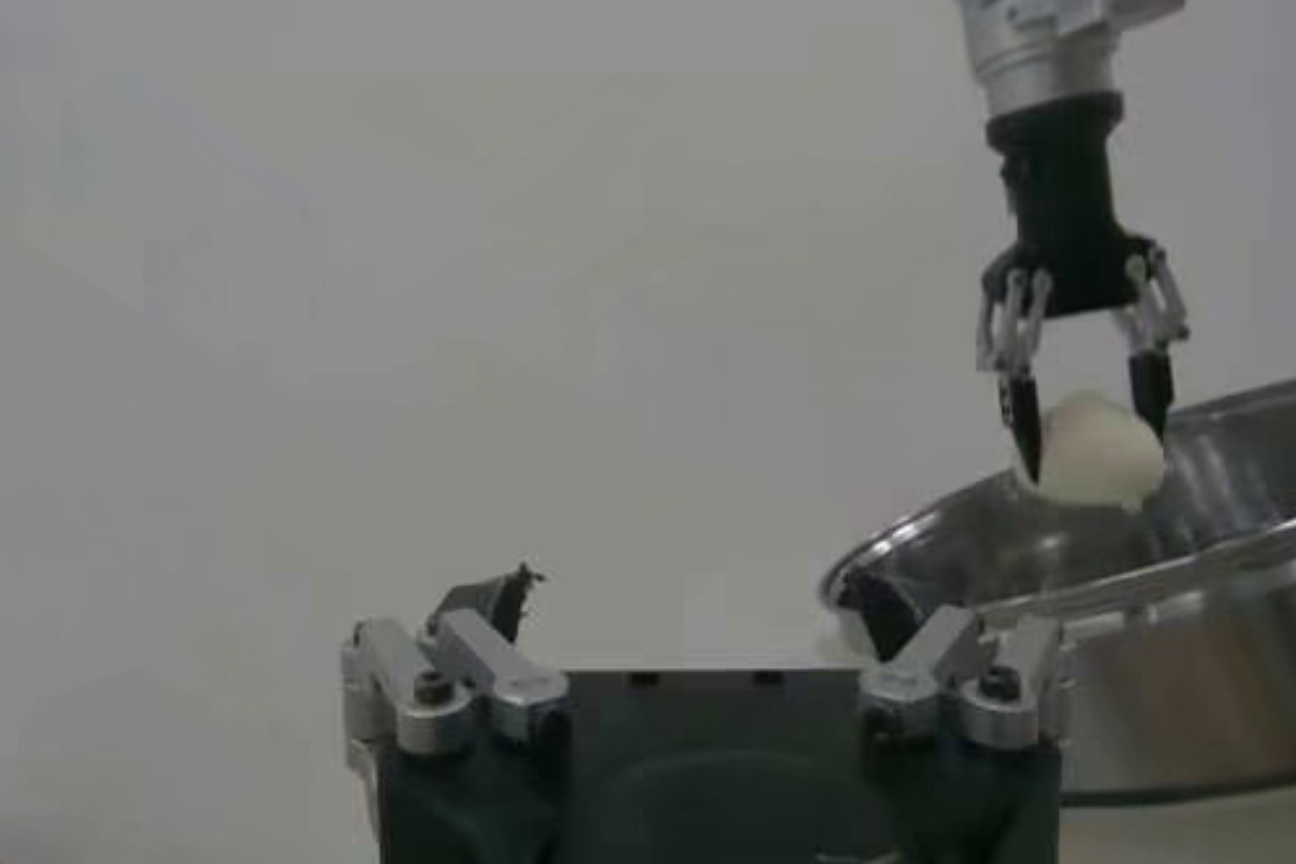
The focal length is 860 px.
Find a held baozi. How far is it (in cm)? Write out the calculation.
Location: (1096, 451)
Edge pixels: (1096, 506), (1108, 397)
Apparent size = sqrt((1108 - 1096)^2 + (506 - 397)^2) = 110 px
Real size: about 5.5 cm
Depth = focal length * real size / apparent size = 860 * 5.5 / 110 = 43.0 cm
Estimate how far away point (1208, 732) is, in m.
0.258
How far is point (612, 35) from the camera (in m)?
0.685
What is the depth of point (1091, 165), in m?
0.414
